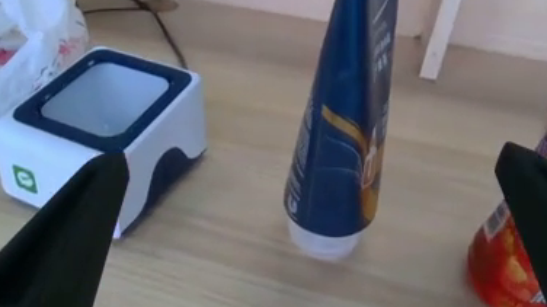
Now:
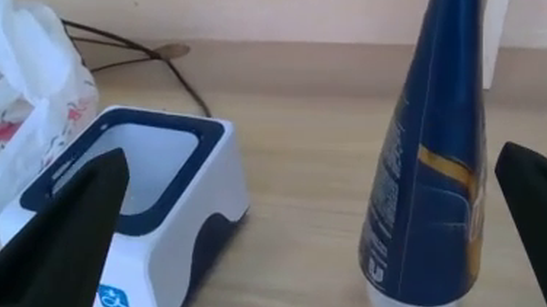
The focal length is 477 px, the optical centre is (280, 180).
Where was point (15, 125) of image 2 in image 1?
[8, 53]
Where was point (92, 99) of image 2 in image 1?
[81, 38]
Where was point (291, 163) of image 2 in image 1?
[250, 119]
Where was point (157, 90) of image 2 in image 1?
[142, 39]
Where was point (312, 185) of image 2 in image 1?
[263, 139]
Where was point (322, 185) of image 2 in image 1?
[272, 140]
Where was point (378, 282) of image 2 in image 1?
[293, 214]
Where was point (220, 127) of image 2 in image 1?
[188, 76]
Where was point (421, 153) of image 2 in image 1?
[324, 111]
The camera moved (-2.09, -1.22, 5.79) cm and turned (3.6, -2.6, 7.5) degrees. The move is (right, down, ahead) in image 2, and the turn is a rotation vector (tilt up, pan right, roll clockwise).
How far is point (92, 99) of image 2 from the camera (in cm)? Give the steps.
Same point in image 1: (81, 38)
Lens distortion: small
Without the rotation = (81, 38) rotated by (-3.6, 2.6, -7.5) degrees = (94, 97)
Disparity in x = 94 - 92 = 2 px, too small to triangulate
Depth by eye ≈ 40.9 cm
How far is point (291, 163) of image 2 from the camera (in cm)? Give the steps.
Same point in image 1: (250, 119)
Lens distortion: small
Without the rotation = (250, 119) rotated by (-3.6, 2.6, -7.5) degrees = (266, 152)
Disparity in x = 266 - 291 = -25 px
Pixels from centre = 266 - 280 = -14 px
Depth = (focal length · move right - pixels from centre · move ahead) / disparity = (477 · (-2.09) - (-14) · 5.79) / (-25) = (-996.93 - (-81.06)) / (-25) = -915.87 / (-25) = 36.6 cm
